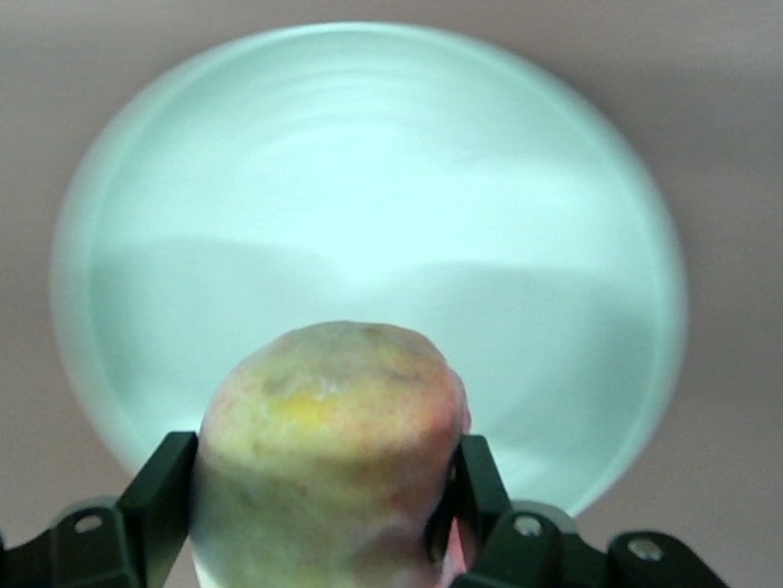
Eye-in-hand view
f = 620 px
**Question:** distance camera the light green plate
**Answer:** approximately 22.5 centimeters

